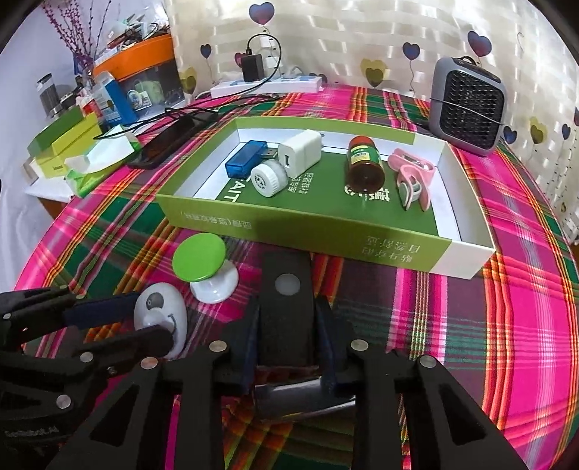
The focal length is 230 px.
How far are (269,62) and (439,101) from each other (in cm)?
43.2

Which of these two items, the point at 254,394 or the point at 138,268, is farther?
the point at 138,268

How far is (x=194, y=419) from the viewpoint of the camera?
42 millimetres

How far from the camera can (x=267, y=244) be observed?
158 mm

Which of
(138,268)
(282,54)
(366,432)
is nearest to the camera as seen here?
(366,432)

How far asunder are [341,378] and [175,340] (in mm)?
90

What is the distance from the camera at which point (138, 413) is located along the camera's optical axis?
0.04 m

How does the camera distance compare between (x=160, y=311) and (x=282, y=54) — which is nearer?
(x=160, y=311)

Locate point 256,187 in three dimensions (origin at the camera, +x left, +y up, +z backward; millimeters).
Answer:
(28, 40, -188)

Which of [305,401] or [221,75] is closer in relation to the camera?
[305,401]

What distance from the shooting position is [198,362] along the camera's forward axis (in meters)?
0.07

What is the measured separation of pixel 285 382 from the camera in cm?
9.3

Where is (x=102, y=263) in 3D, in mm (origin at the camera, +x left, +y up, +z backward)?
(171, -25, -158)

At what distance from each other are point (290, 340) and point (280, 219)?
6.8 centimetres

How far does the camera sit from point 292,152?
0.593 ft

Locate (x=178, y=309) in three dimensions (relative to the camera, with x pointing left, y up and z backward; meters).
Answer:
(0.062, -0.042, -0.113)

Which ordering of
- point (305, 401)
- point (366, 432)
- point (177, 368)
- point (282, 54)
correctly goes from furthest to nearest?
point (282, 54)
point (305, 401)
point (177, 368)
point (366, 432)

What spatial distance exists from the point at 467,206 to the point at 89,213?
40.7 centimetres

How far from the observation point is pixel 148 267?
15.3cm

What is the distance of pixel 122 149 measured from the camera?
26.7 cm

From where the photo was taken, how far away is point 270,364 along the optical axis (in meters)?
0.09

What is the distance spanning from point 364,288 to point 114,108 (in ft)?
2.19

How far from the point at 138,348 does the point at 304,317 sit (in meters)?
0.08
